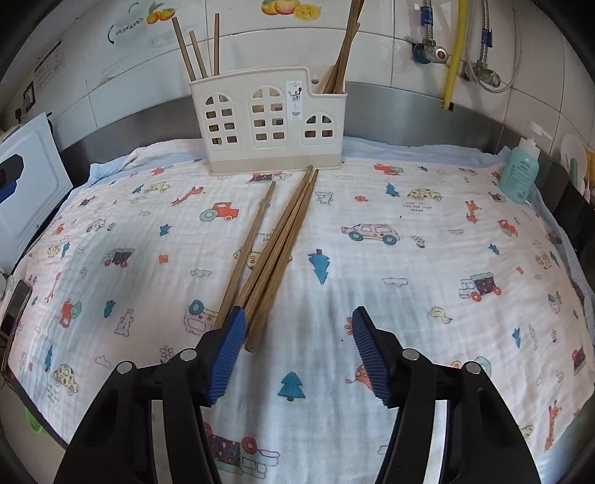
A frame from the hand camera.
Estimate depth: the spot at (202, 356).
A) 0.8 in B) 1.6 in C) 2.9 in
C) 2.9 in
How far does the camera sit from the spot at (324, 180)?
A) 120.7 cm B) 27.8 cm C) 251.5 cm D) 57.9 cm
B) 27.8 cm
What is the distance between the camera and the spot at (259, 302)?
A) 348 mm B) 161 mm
B) 161 mm
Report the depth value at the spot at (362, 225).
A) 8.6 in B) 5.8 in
A) 8.6 in
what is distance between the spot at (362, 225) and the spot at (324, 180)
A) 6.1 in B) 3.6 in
B) 3.6 in
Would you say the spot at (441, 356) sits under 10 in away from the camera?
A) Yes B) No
A) Yes
